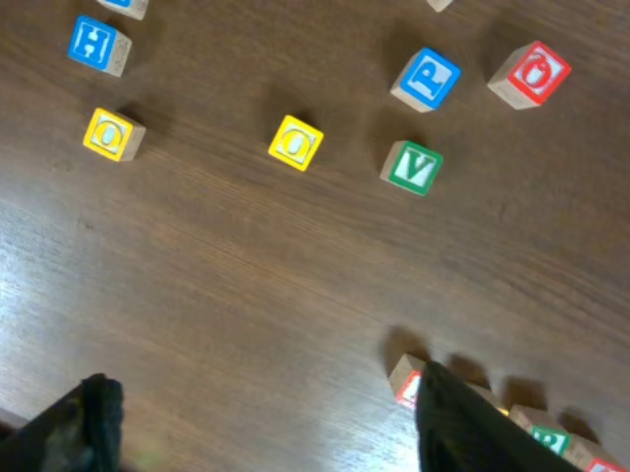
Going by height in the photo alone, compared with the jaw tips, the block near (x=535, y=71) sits higher.
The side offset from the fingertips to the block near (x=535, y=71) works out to 0.187 m to the right.
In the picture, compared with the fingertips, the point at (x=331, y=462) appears lower.
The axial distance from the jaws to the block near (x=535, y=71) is 0.236 m.
